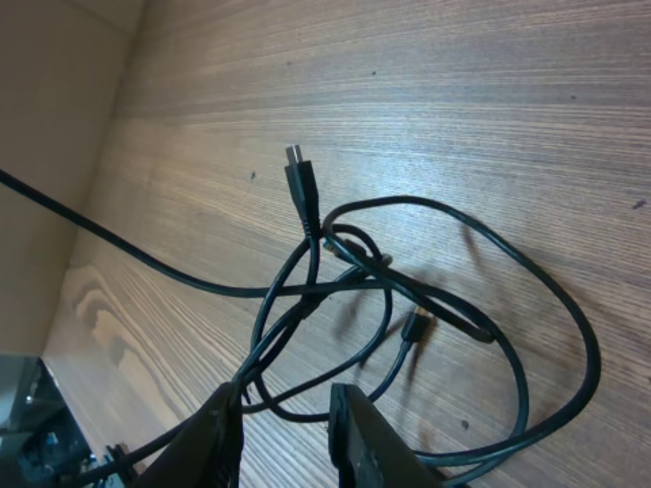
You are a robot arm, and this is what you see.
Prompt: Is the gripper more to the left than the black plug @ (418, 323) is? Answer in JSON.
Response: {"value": true}

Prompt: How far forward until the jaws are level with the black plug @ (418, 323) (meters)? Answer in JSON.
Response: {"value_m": 0.197}

